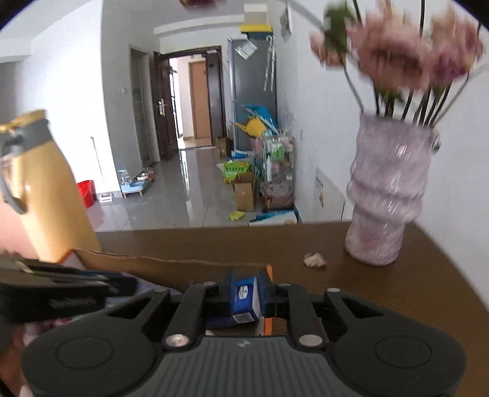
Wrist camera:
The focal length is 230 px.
1. What's the range from the camera to the box at pixel (243, 183) (m)?
Roughly 1.99 metres.
2. Could you tell me whether the box at pixel (243, 183) would fit into a gap 0.08 metres wide?
no
